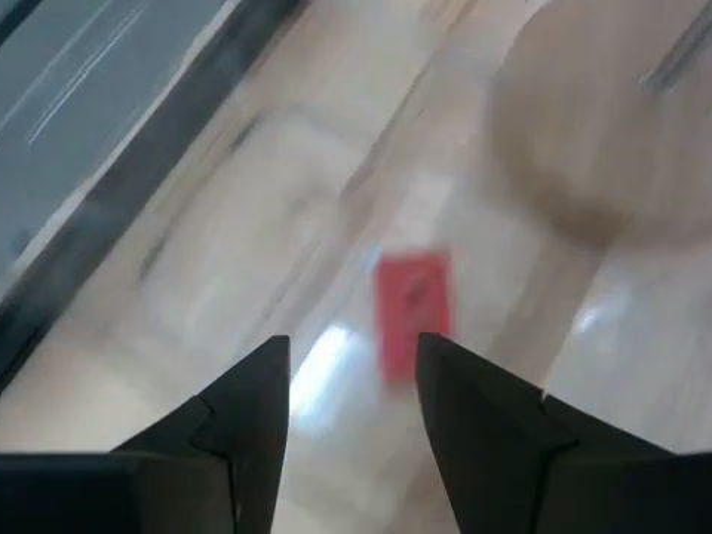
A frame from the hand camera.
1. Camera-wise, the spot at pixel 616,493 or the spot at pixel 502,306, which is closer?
The spot at pixel 616,493.
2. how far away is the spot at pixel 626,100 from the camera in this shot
236 millimeters.
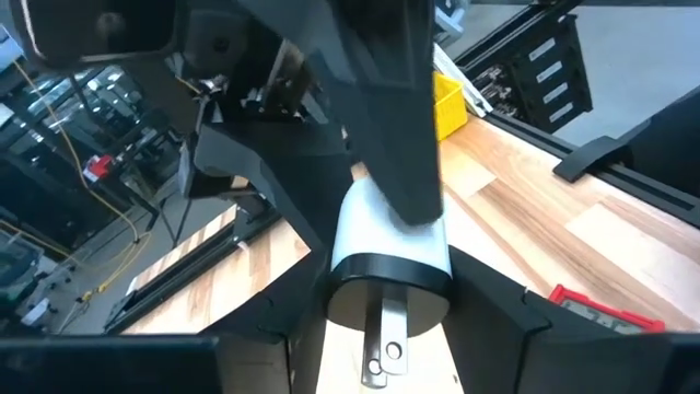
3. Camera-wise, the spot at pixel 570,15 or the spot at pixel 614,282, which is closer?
The spot at pixel 614,282.
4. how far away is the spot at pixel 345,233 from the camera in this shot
92 millimeters.
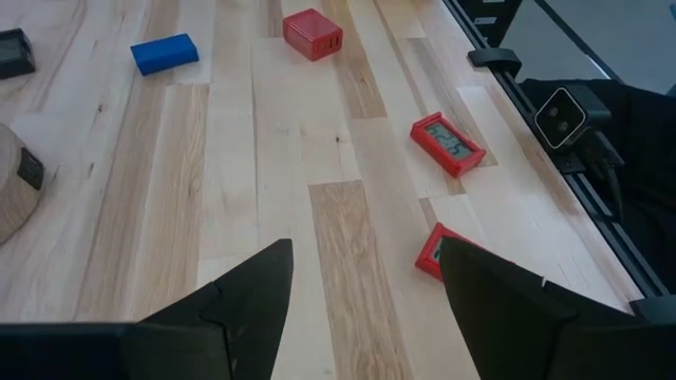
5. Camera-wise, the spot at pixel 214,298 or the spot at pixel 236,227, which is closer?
The spot at pixel 214,298.
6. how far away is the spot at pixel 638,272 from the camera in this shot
262 millimeters.
